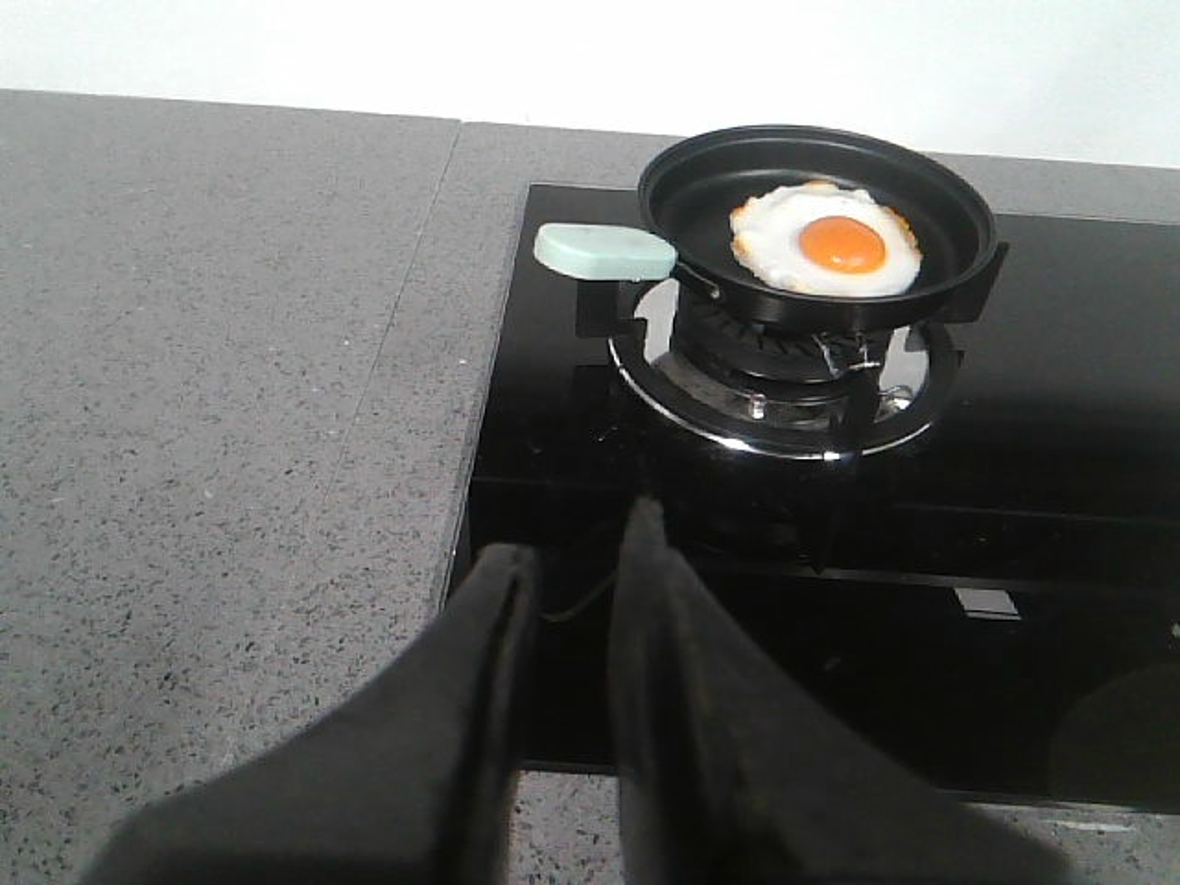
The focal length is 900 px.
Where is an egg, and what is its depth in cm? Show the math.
Pixel: (817, 238)
Edges: (734, 238), (915, 238)
Size in the image = 915 − 734 = 181 px
Physical size ≈ 8.7 cm
Depth = focal length × physical size ÷ size in the image = 900 × 8.7 ÷ 181 = 43.3 cm
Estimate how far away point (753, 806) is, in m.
0.067
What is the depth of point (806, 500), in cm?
39.7
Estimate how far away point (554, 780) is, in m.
0.299
